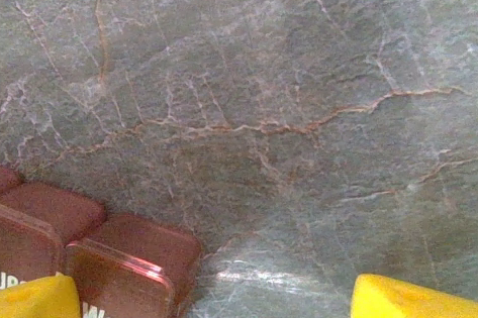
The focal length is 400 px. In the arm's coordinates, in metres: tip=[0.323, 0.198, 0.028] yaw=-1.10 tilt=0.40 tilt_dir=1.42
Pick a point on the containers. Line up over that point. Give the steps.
Containers: at (37, 239)
Going straight down, the gripper lands at: (229, 267)
Offset right in the image ≈ -0.039 m
Offset up in the image ≈ 0.013 m
Image right, in the arm's axes = (cos(yaw), sin(yaw)) = (cos(-1.10), sin(-1.10)) = (0.454, -0.891)
Image up, in the arm's axes = (-sin(yaw), cos(yaw)) = (0.891, 0.454)
Move = offset right · image right + offset up · image up = -0.039 · (0.454, -0.891) + 0.013 · (0.891, 0.454) = (-0.006, 0.041) m
New position = tip + move = (0.323, 0.198) + (-0.006, 0.041) = (0.317, 0.239) m
Distance to move = √((-0.006)² + 0.041²) = 0.041 m
Lined up before moving (within 0.02 m)? 0.041 ≥ 0.02, so no
